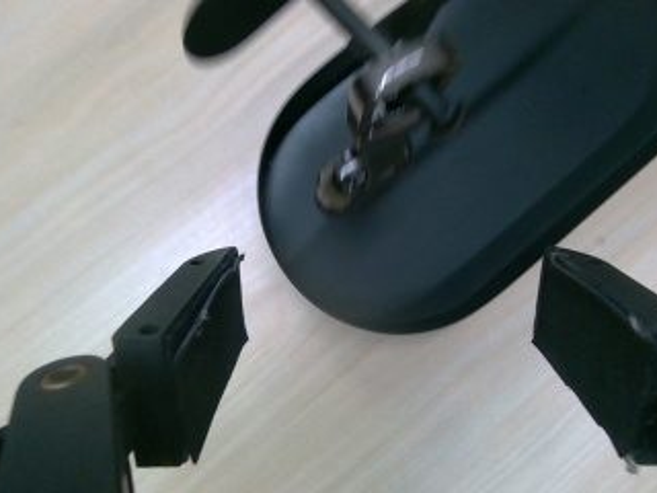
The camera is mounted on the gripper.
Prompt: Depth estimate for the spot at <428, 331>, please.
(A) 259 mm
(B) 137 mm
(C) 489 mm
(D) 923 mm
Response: A

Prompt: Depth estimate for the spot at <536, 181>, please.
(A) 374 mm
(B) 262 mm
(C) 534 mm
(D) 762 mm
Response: B

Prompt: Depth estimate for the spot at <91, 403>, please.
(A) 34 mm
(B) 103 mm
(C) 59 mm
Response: C

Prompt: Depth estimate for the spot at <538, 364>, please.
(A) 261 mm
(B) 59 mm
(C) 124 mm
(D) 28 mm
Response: A

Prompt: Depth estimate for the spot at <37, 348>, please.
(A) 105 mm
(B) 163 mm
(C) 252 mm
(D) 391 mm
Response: C

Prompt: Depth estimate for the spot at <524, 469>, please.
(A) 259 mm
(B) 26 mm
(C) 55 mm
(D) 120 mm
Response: A

